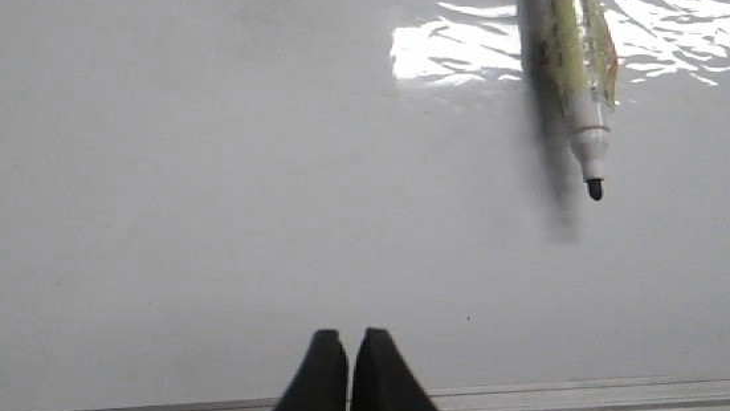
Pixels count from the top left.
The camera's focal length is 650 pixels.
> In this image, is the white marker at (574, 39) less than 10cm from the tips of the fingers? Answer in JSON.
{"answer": false}
